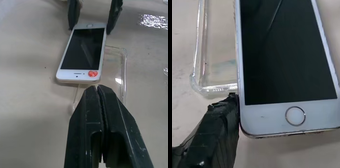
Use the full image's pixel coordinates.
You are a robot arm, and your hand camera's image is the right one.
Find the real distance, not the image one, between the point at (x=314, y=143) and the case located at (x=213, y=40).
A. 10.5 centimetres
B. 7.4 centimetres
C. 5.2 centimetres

A

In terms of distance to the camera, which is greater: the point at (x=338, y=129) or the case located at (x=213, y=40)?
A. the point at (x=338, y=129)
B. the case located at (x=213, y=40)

B

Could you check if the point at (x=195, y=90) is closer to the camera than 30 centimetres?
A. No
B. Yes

B

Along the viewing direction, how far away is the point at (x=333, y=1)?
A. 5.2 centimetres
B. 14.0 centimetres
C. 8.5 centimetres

B

